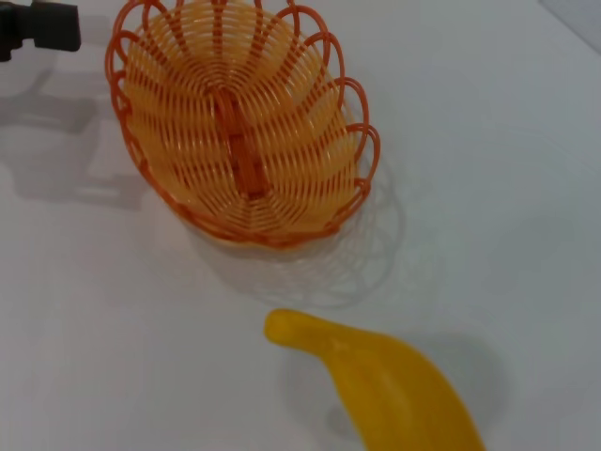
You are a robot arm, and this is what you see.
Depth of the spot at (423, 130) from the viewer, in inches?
approximately 13.1 inches

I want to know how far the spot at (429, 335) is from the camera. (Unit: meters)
approximately 0.266 meters

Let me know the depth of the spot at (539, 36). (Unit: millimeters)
approximately 391 millimeters

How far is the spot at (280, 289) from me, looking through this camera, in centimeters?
approximately 27.0 centimeters

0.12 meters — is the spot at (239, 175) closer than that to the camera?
no

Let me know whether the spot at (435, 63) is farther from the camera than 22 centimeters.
yes

